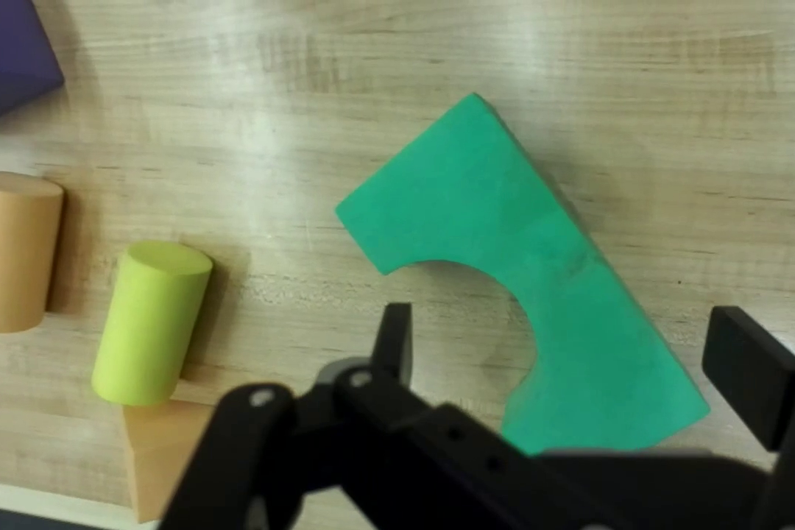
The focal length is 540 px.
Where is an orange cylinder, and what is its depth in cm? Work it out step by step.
Position in the image: (19, 251)
Edges: (27, 175), (27, 329)
Apparent size = 329 - 175 = 154 px
Real size: about 8.3 cm
Depth = focal length * real size / apparent size = 540 * 8.3 / 154 = 29.1 cm
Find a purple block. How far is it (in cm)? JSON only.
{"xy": [19, 59], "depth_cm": 26.5}
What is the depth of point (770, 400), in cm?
12.9
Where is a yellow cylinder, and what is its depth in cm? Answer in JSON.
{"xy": [153, 324], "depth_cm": 26.2}
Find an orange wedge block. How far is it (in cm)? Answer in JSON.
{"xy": [163, 450], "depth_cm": 26.1}
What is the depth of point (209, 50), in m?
0.266
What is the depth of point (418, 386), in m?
0.275
